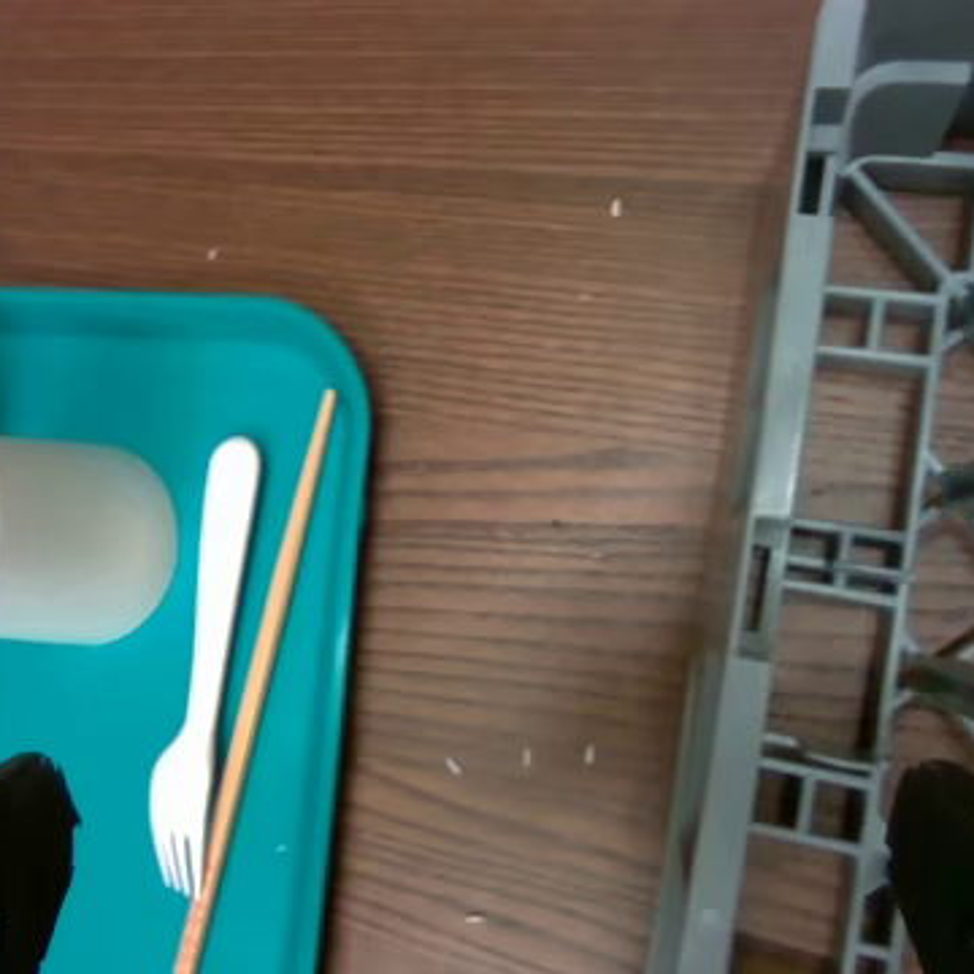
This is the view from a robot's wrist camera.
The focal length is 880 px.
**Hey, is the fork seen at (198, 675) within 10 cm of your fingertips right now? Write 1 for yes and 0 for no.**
0

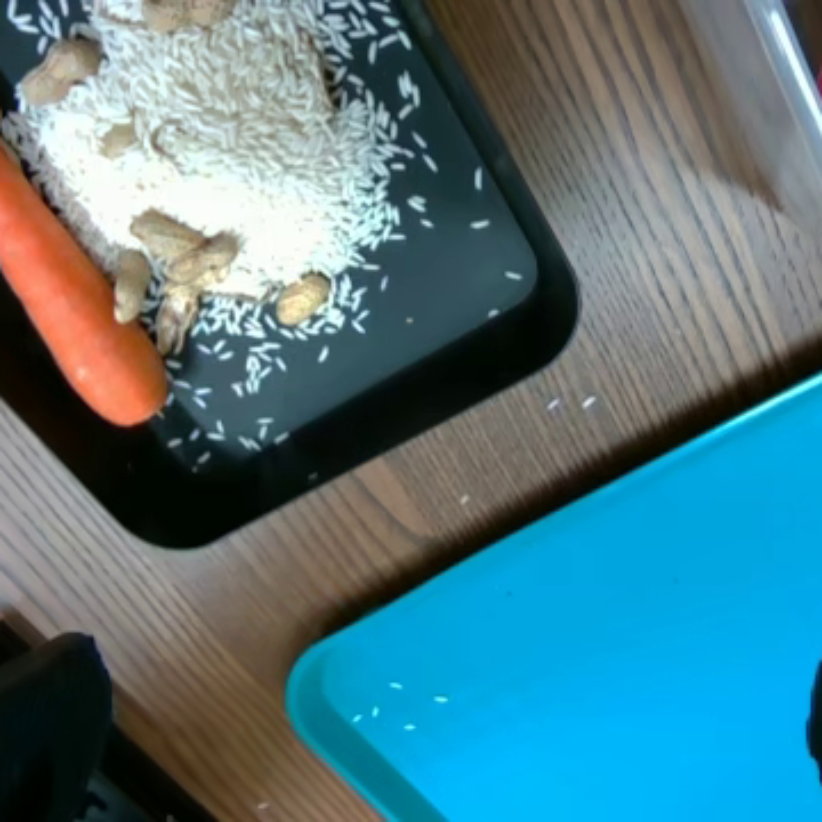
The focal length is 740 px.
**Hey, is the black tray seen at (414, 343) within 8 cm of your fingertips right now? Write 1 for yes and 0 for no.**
0

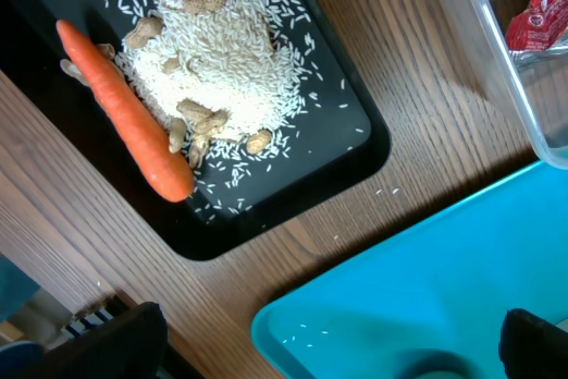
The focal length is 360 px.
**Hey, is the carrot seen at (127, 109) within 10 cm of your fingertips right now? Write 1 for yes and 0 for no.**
0

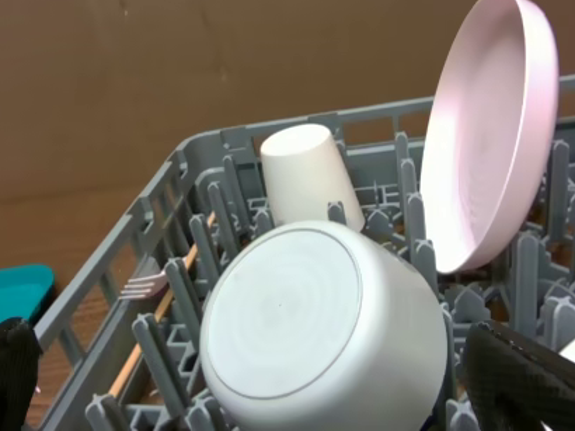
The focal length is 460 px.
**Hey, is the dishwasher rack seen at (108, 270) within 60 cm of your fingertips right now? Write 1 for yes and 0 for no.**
1

